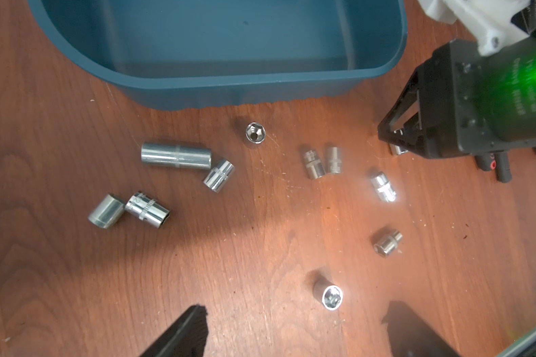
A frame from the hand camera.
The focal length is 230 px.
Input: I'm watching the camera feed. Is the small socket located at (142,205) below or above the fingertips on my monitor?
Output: Above.
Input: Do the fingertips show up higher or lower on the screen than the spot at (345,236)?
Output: Lower.
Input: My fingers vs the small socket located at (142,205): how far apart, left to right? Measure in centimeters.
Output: Left: 11.3 cm.
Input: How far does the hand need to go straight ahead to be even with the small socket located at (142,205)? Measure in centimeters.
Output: About 7.5 cm.
